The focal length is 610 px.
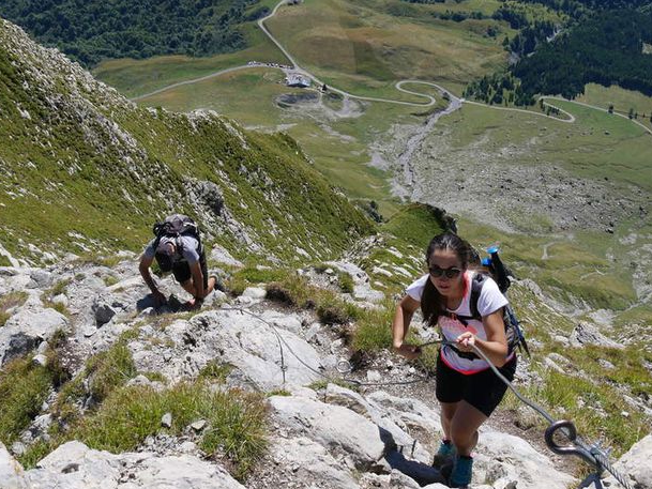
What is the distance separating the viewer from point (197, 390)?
10.9 m

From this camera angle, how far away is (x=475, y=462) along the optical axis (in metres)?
11.1

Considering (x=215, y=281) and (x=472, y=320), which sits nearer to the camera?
(x=472, y=320)

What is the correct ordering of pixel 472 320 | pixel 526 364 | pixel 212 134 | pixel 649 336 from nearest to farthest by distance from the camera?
pixel 472 320 < pixel 526 364 < pixel 649 336 < pixel 212 134

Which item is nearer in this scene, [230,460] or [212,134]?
[230,460]

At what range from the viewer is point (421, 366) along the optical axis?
51.0 feet

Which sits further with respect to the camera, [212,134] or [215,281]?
[212,134]

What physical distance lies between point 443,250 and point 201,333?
26.2 ft

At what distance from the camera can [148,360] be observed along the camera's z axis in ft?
44.0

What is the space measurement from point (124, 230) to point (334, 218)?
118 ft

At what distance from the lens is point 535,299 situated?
69.3 m

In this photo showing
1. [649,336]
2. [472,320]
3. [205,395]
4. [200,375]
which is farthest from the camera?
[649,336]

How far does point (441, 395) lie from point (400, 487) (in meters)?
1.62

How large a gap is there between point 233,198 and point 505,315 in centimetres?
5790

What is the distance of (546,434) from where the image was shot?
21.0 feet

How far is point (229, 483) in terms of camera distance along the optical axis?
880cm

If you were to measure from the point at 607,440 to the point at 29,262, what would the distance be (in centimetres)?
2882

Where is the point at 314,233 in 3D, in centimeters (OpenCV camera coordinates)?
(-137, -125, 7163)

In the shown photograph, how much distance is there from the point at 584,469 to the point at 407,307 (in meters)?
5.17

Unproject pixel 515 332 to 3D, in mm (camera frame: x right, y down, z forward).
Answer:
(3065, 1420, 9803)

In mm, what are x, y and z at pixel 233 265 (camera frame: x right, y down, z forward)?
(-3986, 933, 26352)

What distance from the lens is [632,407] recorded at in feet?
62.3

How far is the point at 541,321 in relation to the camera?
55933 mm
